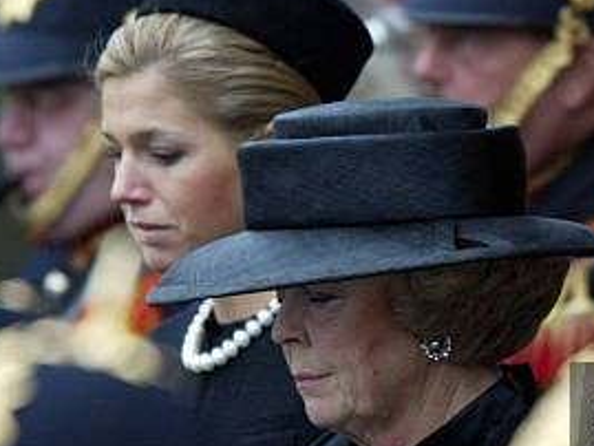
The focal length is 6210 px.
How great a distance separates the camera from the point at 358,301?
298 inches

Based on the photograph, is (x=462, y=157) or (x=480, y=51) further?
(x=480, y=51)

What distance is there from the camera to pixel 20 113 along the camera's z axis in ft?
40.7

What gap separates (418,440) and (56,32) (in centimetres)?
479

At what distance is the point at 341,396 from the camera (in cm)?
752

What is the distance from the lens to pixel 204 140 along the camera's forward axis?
8.81 meters

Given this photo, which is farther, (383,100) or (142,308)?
(142,308)

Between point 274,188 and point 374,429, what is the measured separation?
0.33 m

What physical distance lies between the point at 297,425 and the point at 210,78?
61cm

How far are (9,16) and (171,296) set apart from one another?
4.97 meters

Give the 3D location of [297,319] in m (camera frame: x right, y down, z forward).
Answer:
(0.00, 0.12, 7.64)

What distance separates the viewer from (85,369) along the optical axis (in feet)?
18.4

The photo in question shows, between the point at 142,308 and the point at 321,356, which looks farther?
the point at 142,308

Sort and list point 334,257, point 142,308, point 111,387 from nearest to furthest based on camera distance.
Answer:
point 111,387, point 334,257, point 142,308

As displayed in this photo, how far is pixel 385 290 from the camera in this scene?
24.8ft

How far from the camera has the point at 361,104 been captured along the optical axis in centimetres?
775

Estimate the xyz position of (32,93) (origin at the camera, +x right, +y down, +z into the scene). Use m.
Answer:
(-0.52, -0.26, 12.32)

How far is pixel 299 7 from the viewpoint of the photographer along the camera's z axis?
890 cm

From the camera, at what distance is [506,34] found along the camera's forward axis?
11.1 meters

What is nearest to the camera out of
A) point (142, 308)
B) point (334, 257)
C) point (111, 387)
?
point (111, 387)

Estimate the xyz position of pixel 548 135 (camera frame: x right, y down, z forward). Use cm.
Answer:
(44, -15, 1092)

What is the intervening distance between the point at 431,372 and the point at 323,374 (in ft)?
0.49

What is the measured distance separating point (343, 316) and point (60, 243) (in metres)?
4.75
